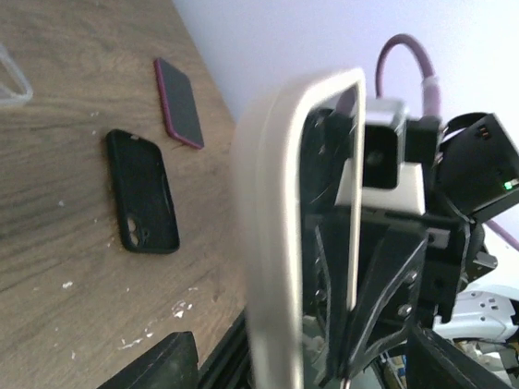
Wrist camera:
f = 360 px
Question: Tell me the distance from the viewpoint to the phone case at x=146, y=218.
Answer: 16.4 inches

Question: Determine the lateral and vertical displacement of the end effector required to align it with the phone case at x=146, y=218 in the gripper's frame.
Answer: Left 7.0 inches; down 4.1 inches

